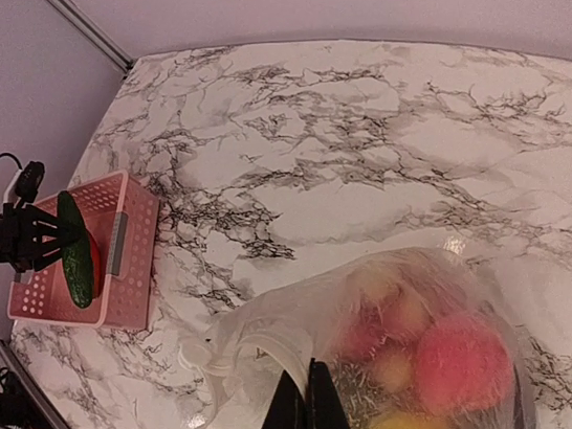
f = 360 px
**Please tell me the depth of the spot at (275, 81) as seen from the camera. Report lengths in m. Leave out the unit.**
0.506

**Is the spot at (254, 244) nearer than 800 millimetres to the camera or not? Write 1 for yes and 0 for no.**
1

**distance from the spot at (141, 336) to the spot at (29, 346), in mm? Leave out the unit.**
335

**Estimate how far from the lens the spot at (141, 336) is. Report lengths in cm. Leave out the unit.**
43.9

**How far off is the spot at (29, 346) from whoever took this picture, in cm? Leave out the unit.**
54.7

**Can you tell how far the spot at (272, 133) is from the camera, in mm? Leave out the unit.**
469

